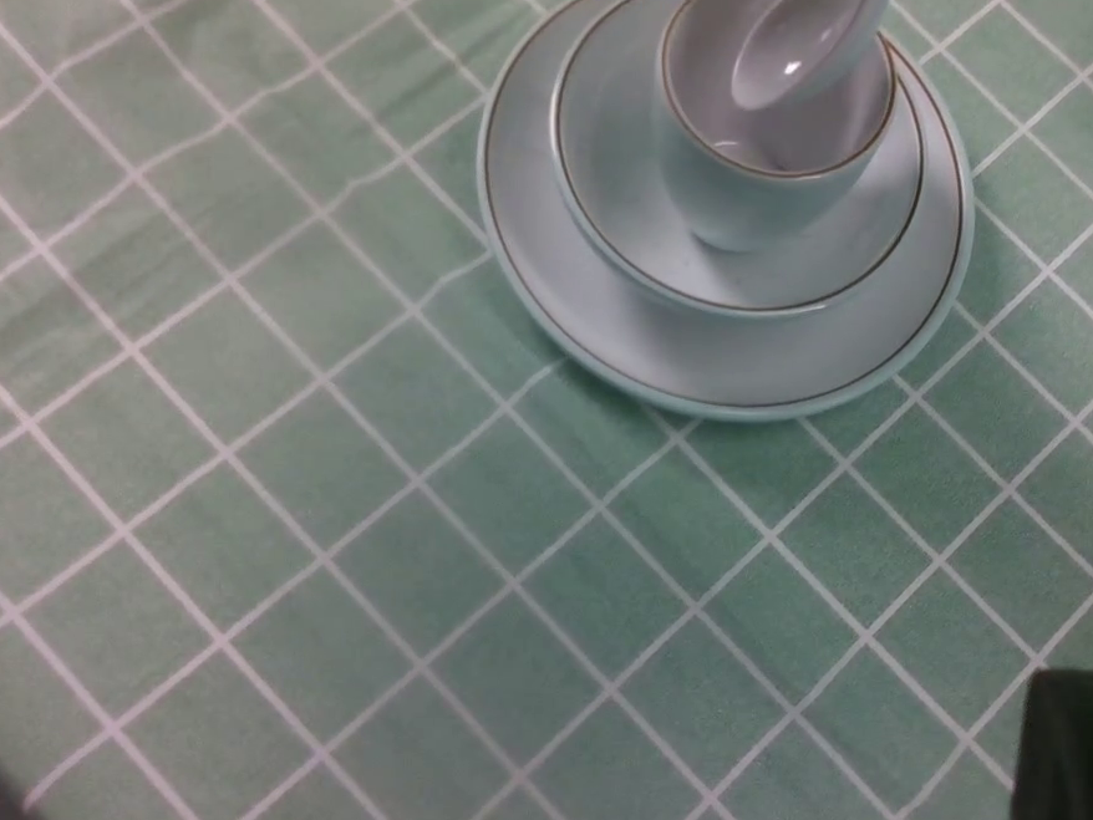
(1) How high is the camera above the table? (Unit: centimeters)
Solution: Roughly 38.2 cm.
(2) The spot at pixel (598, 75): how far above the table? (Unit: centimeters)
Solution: Roughly 4.2 cm.
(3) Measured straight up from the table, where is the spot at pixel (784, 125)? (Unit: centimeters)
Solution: Roughly 7.4 cm.
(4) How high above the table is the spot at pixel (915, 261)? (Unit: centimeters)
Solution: Roughly 1.7 cm.
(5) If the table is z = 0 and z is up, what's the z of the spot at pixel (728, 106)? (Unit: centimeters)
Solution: Roughly 7.0 cm.
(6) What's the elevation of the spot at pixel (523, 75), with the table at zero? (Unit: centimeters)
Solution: Roughly 1.7 cm.
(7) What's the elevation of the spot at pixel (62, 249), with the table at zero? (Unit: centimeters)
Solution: Roughly 0.0 cm.
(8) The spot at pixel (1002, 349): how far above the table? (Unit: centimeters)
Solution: Roughly 0.0 cm.
